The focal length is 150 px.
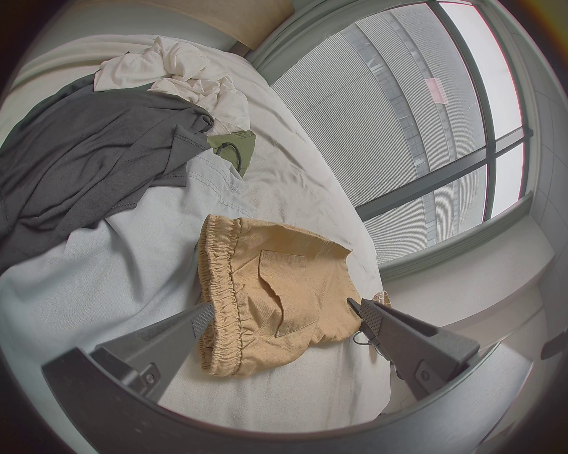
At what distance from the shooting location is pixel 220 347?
9.9 cm

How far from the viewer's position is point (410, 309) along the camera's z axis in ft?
4.482

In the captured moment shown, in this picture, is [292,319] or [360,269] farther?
[360,269]

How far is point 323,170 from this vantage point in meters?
0.805

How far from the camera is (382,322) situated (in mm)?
65

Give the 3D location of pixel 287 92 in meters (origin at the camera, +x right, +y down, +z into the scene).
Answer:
(0.020, -0.978, 0.879)

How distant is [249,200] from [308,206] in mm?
232

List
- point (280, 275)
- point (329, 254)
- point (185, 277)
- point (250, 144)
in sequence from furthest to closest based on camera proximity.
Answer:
point (329, 254)
point (250, 144)
point (280, 275)
point (185, 277)

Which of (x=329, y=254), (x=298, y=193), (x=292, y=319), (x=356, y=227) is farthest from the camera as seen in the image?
(x=356, y=227)

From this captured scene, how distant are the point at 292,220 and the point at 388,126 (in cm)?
123.5

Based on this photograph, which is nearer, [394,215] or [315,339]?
[315,339]

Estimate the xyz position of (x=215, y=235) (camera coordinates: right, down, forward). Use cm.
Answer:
(-6.1, 0.7, 12.9)

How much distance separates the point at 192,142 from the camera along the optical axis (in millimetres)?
155

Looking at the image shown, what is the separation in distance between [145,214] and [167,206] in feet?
0.086

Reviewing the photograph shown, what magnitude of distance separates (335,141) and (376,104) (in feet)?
1.426

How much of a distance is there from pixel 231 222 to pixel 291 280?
0.444ft

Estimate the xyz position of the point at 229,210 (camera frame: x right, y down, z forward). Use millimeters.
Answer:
(-78, -24, 208)

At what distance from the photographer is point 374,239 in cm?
157.4

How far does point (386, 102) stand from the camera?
0.802 meters

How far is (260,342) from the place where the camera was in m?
0.131

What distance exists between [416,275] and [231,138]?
2.330 m

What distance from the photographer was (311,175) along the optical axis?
0.573 meters
